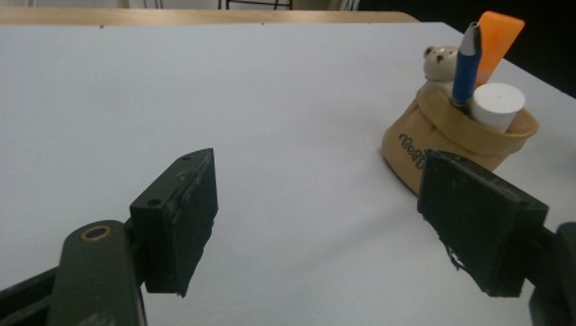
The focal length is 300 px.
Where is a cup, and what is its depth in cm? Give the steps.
Location: (499, 99)
Endpoints: (486, 124), (506, 84)
Size in pixels = √((506 − 486)² + (124 − 84)²) = 45 px
True size ≈ 2.7 cm
Depth = focal length × true size ÷ size in pixels = 300 × 2.7 ÷ 45 = 18.0 cm
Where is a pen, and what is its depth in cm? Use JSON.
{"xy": [470, 46], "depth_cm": 15.4}
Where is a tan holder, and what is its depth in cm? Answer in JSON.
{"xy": [432, 127], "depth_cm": 20.5}
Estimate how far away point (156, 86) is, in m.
0.273
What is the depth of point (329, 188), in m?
0.226
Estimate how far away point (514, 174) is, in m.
0.283
